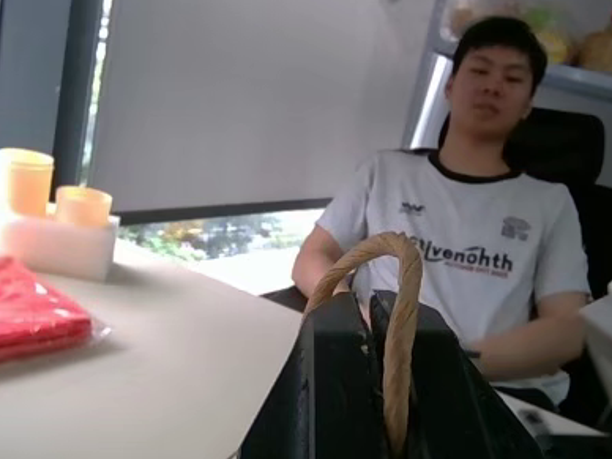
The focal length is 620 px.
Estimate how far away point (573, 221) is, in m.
1.070
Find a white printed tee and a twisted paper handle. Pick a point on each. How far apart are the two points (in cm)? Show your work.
White printed tee: pixel (499, 240), depth ≈ 106.1 cm
Twisted paper handle: pixel (398, 245), depth ≈ 7.9 cm
Difference across the image ≈ 33.0 cm
Depth difference = 106.1 - 7.9 = 98.2 cm
Total distance = √(difference across the image² + depth difference²) = √(33.0² + 98.2²) = 103.6 cm
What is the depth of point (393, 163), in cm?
117.0
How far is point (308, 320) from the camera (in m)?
0.081
